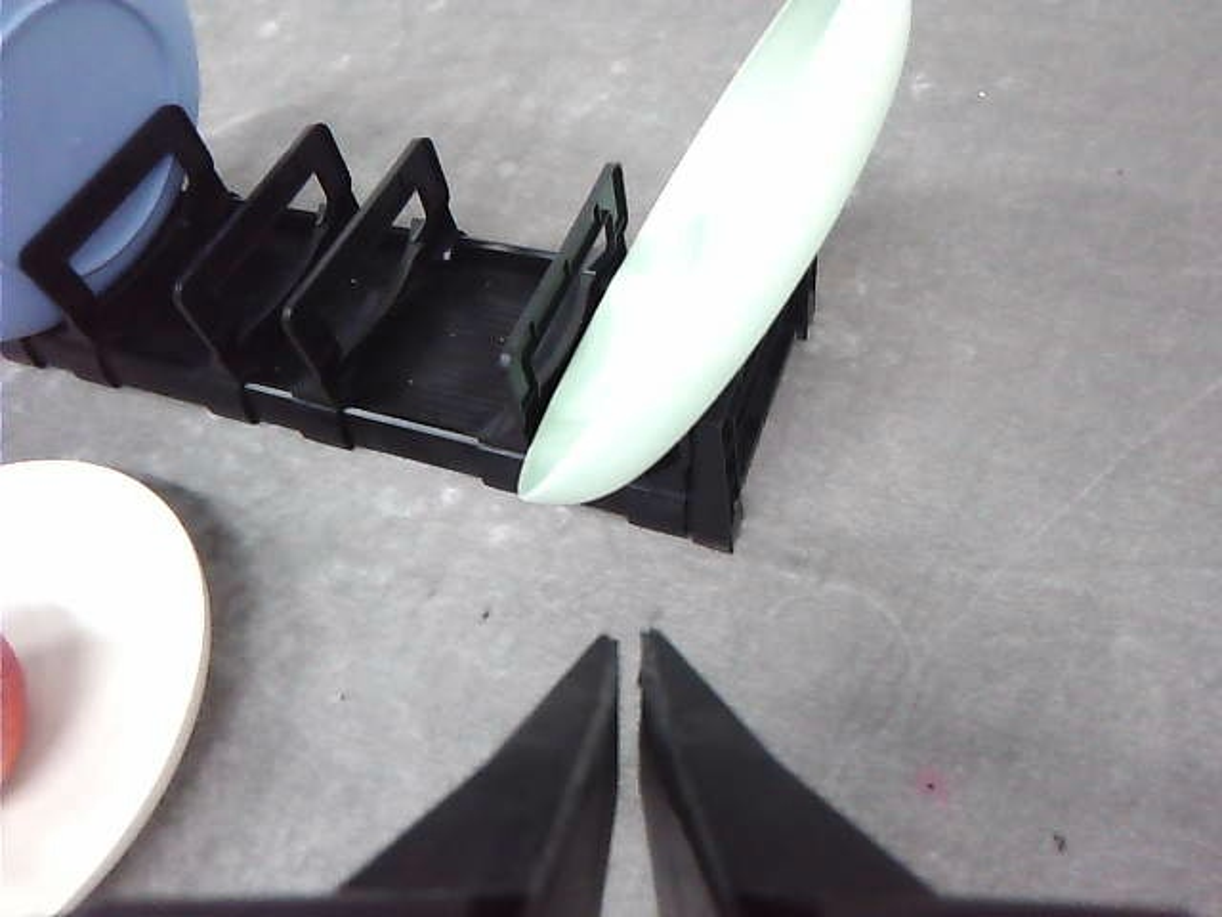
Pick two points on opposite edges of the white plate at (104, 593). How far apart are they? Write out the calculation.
Physical span: about 15.7 cm
Edges: (105, 469), (105, 875)
Span in pixels = 875 - 469 = 406 px
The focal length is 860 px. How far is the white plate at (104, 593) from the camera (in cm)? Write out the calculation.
Distance = focal length * physical span / span in pixels = 860 * 15.7 / 406 = 33.3 cm
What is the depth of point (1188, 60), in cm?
41.9
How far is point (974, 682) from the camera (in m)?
0.277
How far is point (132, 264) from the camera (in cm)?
41.6
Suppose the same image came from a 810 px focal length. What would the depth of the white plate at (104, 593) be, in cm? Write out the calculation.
Distance = focal length * physical span / span in pixels = 810 * 15.7 / 406 = 31.3 cm
